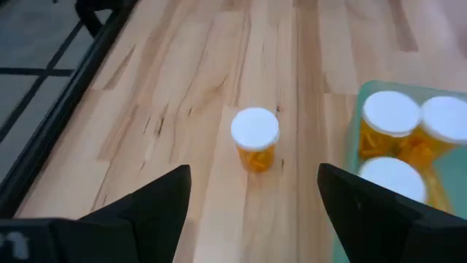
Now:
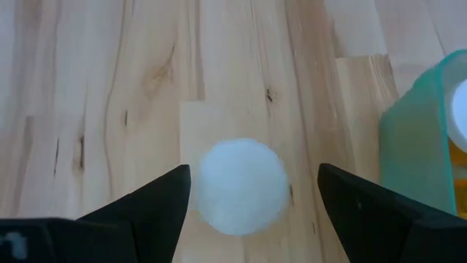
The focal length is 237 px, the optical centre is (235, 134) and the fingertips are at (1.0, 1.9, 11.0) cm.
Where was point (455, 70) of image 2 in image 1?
[370, 90]
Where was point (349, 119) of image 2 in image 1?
[327, 129]
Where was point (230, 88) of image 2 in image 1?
[255, 102]
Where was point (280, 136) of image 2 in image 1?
[281, 133]
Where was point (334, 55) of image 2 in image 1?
[323, 91]
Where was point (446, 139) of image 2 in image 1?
[359, 133]
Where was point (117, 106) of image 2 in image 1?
[186, 105]
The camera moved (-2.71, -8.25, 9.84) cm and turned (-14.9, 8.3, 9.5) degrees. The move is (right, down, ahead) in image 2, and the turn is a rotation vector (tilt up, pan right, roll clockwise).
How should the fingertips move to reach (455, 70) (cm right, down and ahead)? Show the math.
Match in image 1: (370, 90)
Lens distortion: small
Without the rotation = (370, 90) rotated by (14.9, -8.3, -9.5) degrees = (324, 7)
Disparity in x = 324 - 455 = -131 px
Pixels from centre = 324 - 235 = 89 px
Depth = (focal length * move right - pixels from centre * move ahead) / disparity = (237 * (-2.71) - 89 * 9.84) / (-131) = (-642.27 - 875.76) / (-131) = -1518.03 / (-131) = 11.6 cm
Right of the camera = (x - centre x) * depth / focal length = (455 - 235) * 11.6 / 237 = 10.8 cm
Down from the camera = (y - centre y) * depth / focal length = (70 - 134) * 11.6 / 237 = -3.1 cm
From the fingertips = (right, down, depth) - fingertips = (10.8, -3.1, 11.6) - (1.0, 1.9, 11.0) = (9.8, -5.0, 0.6) cm
Between the fingers? no
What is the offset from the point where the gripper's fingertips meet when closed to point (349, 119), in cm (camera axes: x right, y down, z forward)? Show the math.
Match in image 1: (327, 129)
Lens distortion: small
Without the rotation = (327, 129) rotated by (14.9, -8.3, -9.5) degrees = (285, 55)
Disparity in x = 285 - 349 = -64 px
Pixels from centre = 285 - 235 = 50 px
Depth = (focal length * move right - pixels from centre * move ahead) / disparity = (237 * (-2.71) - 50 * 9.84) / (-64) = (-642.27 - 492) / (-64) = -1134.27 / (-64) = 17.7 cm
Right of the camera = (x - centre x) * depth / focal length = (349 - 235) * 17.7 / 237 = 8.5 cm
Down from the camera = (y - centre y) * depth / focal length = (119 - 134) * 17.7 / 237 = -1.1 cm
From the fingertips = (right, down, depth) - fingertips = (8.5, -1.1, 17.7) - (1.0, 1.9, 11.0) = (7.5, -3.0, 6.7) cm
Between the fingers? no
